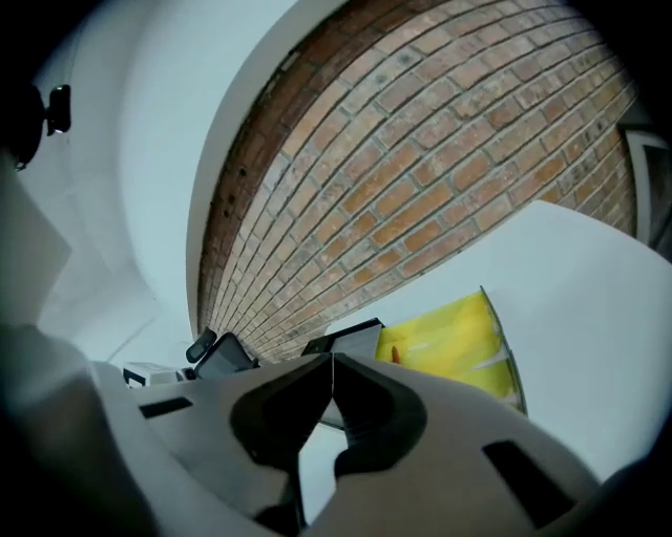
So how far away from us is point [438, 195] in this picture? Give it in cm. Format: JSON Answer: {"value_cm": 30.9}
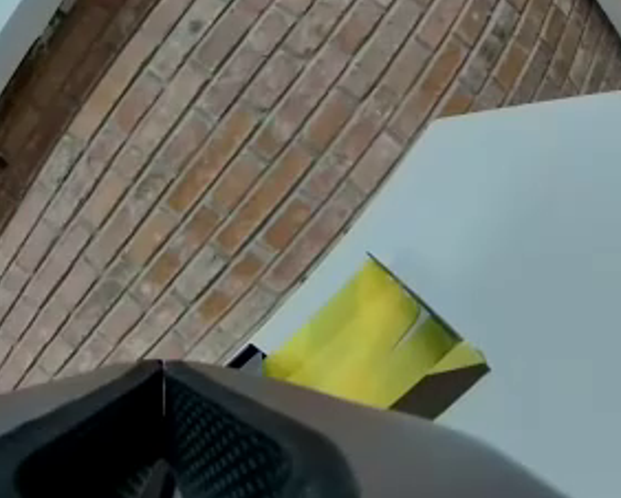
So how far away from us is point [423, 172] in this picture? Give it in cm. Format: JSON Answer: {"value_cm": 55.2}
